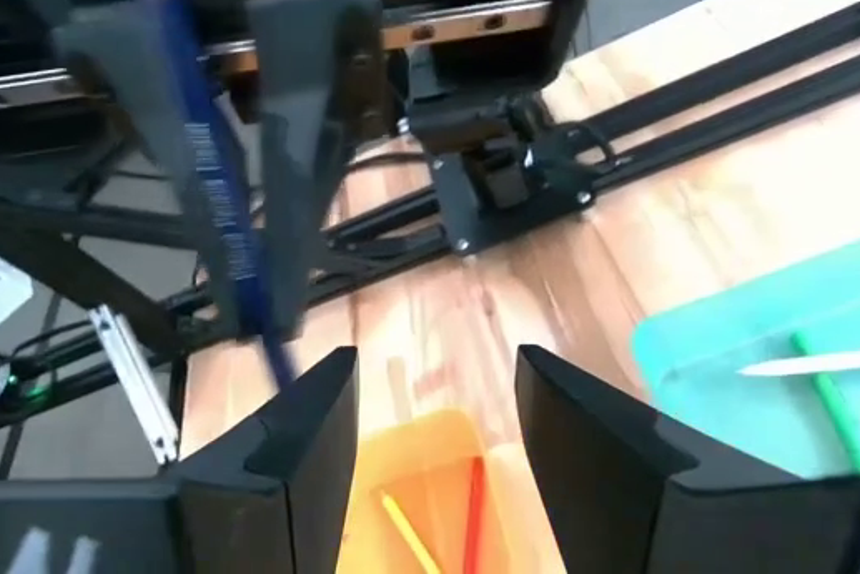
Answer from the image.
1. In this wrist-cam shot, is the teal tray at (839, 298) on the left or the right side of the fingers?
right
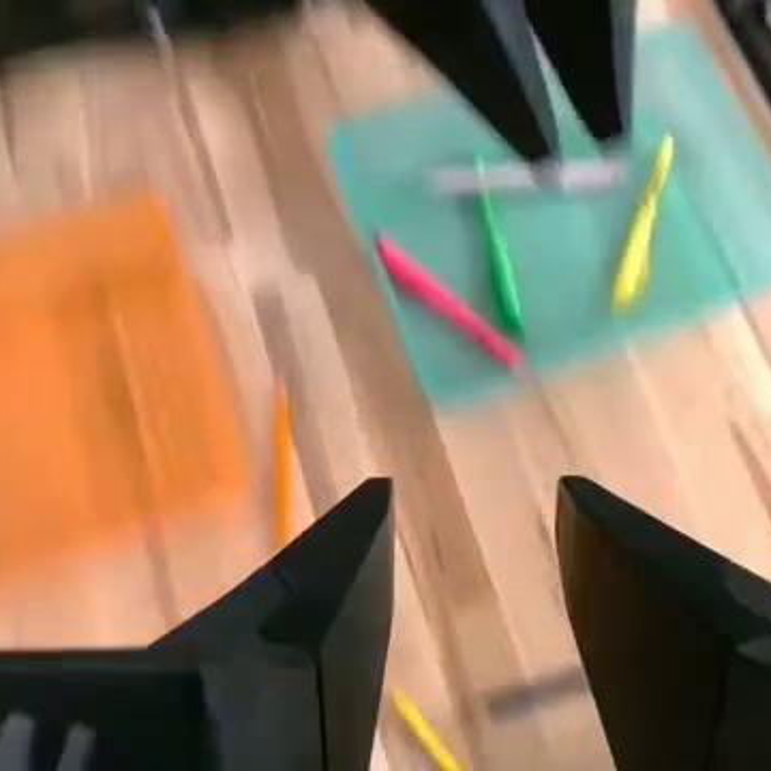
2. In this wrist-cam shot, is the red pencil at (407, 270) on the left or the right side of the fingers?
left
